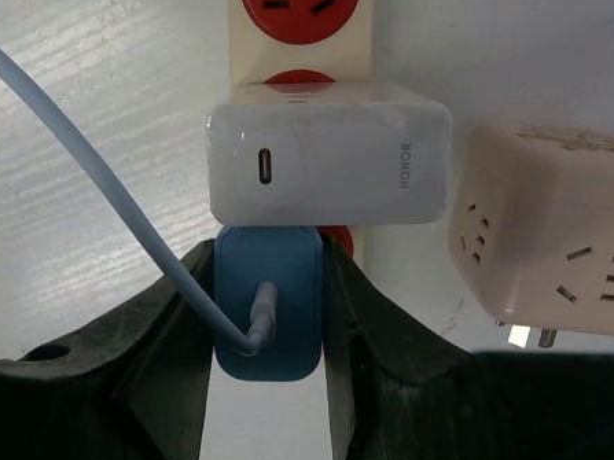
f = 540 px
From the camera, how far is the spot at pixel (572,94)? (in metres) Format: JSON
Answer:
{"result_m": 0.204}
The white charger at (328,161) — depth? (in metres) Format: JSON
Answer:
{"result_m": 0.121}
How much greater is the camera distance to the spot at pixel (430,46) than to the spot at pixel (304,223)? (in metres) Format: JSON
Answer:
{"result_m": 0.069}
